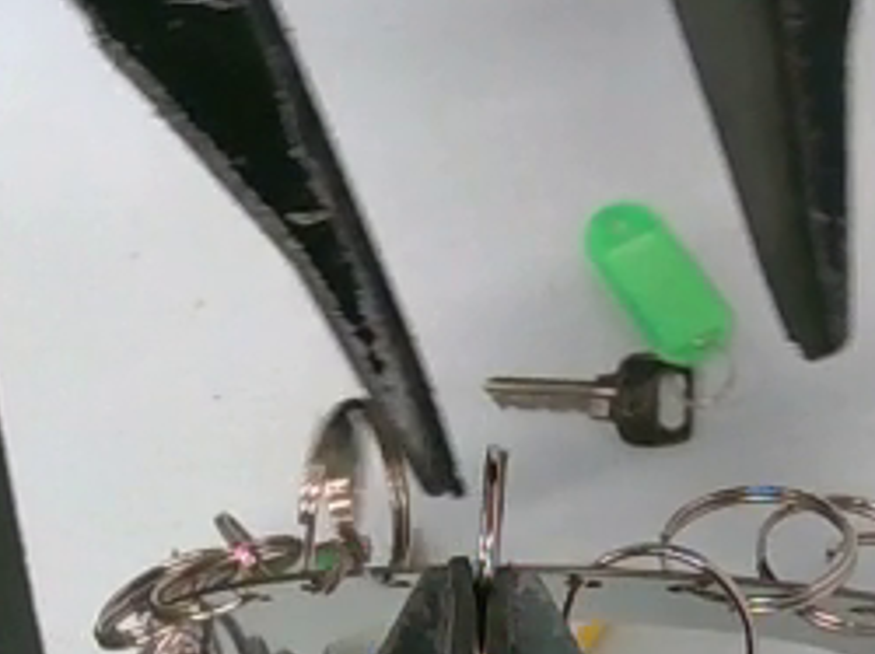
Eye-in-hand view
the green-tagged key at pixel 684,323 actual length (centimeters)	4.8
the green-tagged key at pixel 684,323 breadth (centimeters)	2.3
the silver key at pixel 645,403 to the green-tagged key at pixel 684,323 straight line (centimeters)	2.3
